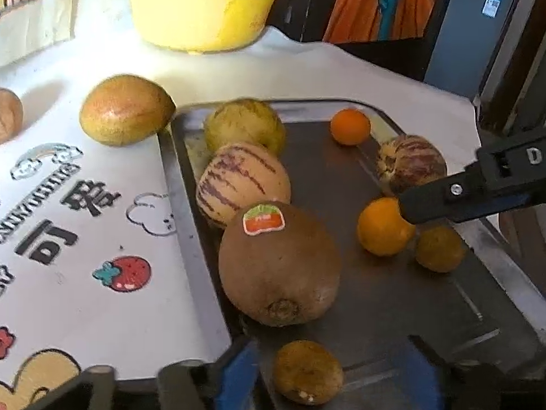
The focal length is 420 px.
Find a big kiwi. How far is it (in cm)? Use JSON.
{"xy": [279, 270], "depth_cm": 17.3}
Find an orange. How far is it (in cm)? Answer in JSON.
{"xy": [385, 227], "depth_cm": 24.1}
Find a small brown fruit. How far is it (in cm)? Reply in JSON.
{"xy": [440, 249], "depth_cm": 24.4}
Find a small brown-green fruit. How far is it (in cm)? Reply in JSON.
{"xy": [307, 371], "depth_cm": 16.3}
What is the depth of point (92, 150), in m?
0.27
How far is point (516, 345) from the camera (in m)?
0.22
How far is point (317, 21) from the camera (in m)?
0.80
